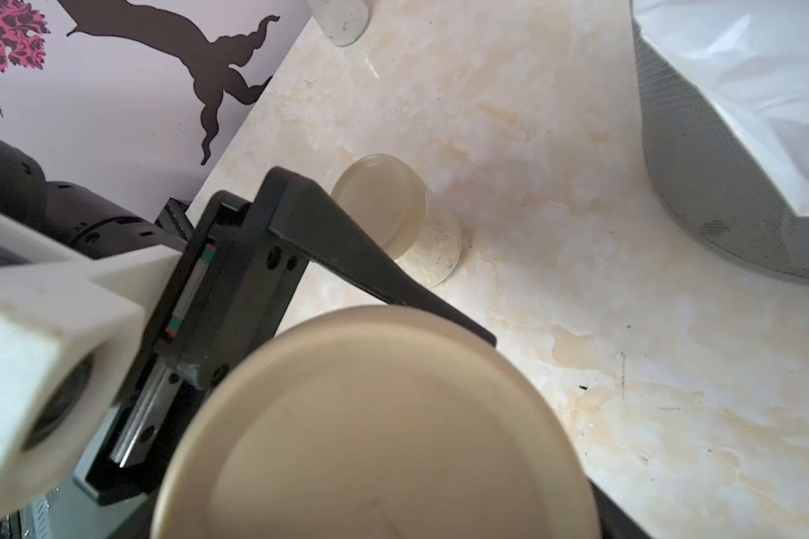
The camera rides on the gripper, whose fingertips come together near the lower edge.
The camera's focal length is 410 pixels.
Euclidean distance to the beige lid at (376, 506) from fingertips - 2.5 centimetres.
